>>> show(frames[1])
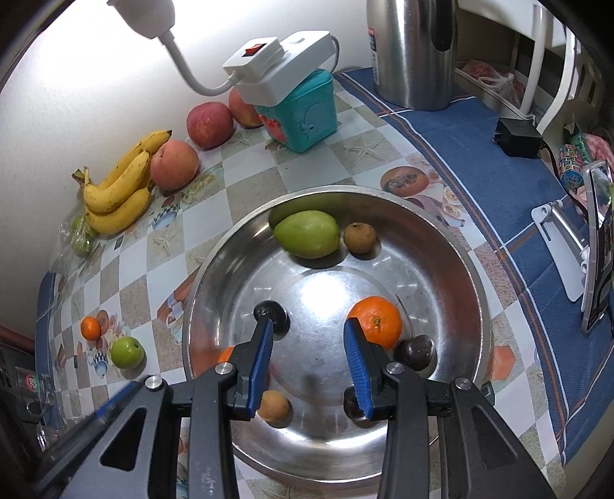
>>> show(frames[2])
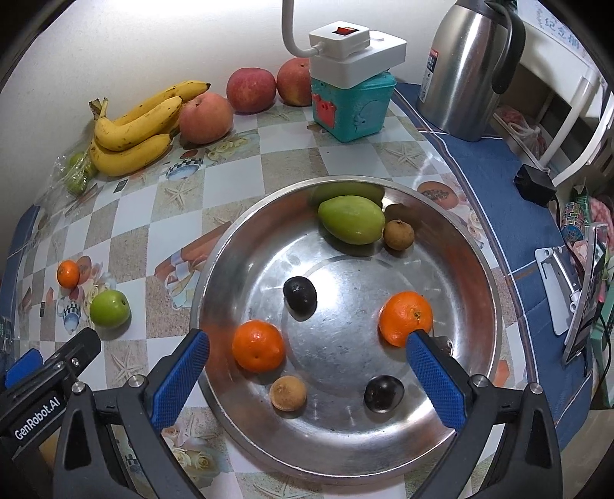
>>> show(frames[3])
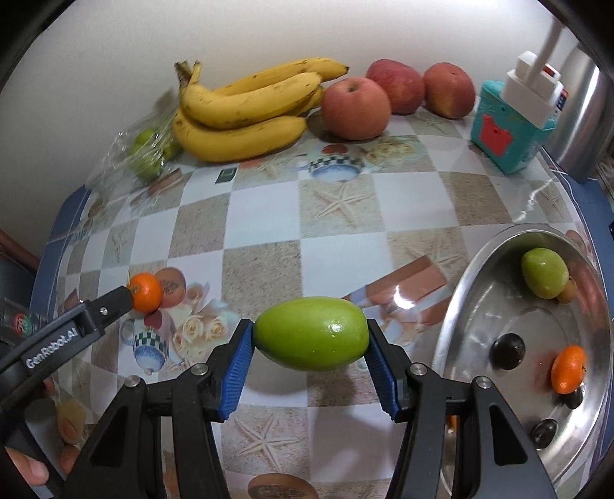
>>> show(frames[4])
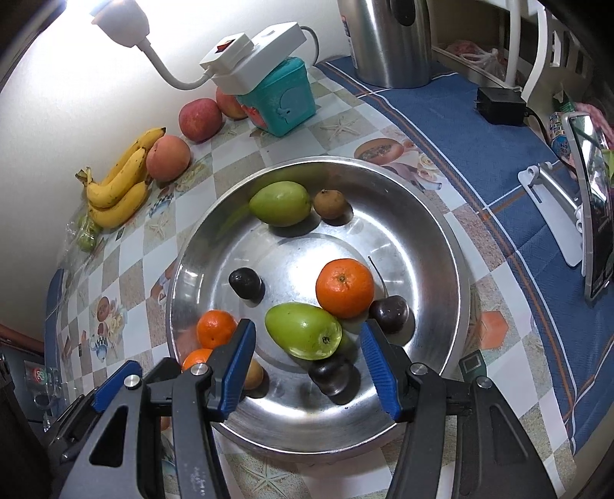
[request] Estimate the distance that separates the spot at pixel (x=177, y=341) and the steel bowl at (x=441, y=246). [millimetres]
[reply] Roughly 219 mm.
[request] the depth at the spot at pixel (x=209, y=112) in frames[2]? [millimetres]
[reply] 223 mm, roughly.
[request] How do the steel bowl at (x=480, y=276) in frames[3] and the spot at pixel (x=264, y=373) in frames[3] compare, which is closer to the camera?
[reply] The steel bowl at (x=480, y=276) in frames[3] is the nearer one.
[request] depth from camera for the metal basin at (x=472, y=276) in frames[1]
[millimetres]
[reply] About 138 mm.
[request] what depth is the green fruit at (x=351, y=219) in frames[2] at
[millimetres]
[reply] 176 mm or so.
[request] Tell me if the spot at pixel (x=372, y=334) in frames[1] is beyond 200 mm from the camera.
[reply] Nope.
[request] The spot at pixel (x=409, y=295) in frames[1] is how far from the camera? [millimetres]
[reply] Maybe 176 mm.
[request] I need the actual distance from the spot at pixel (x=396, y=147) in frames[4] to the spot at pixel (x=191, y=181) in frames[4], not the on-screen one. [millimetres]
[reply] Just about 266 mm.
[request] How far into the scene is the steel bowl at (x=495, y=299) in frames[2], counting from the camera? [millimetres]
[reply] 143 mm or so.
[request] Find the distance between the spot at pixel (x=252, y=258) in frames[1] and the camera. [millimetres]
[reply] 211 mm.
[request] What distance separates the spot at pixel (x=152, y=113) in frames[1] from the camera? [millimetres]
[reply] About 284 mm.
